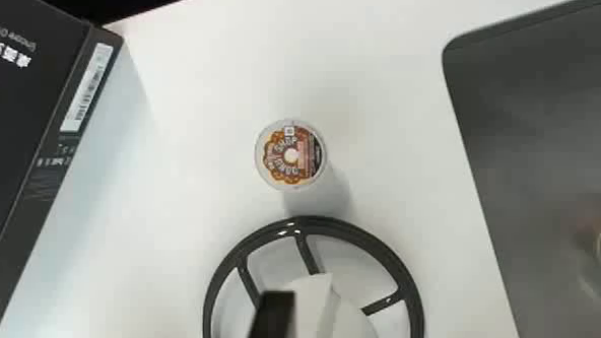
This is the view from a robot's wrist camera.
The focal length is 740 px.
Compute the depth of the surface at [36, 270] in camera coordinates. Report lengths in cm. 56.9 cm
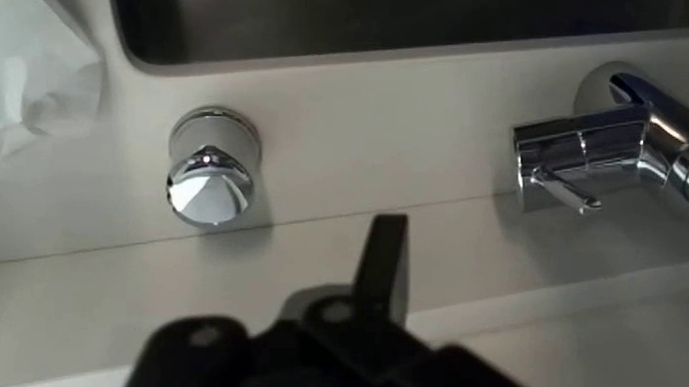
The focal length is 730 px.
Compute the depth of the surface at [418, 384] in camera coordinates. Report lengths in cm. 9.1 cm
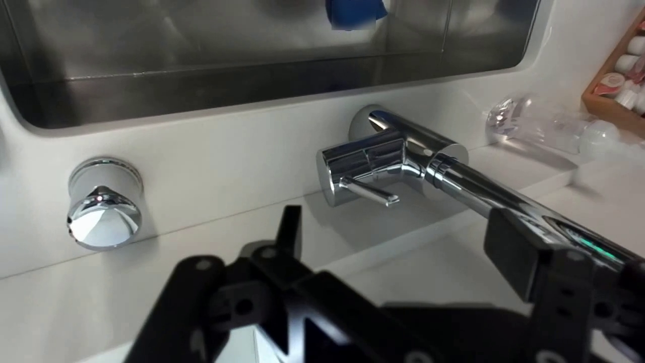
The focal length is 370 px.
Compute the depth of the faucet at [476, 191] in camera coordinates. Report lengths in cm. 27.5 cm
